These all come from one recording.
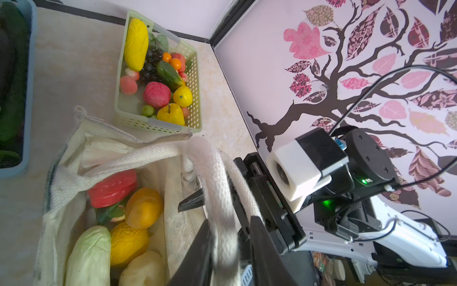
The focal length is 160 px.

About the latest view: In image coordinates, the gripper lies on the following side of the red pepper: right.
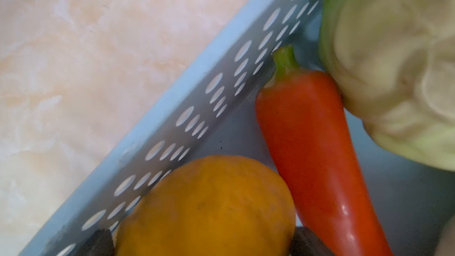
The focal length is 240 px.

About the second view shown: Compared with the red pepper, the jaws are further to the left in the image.
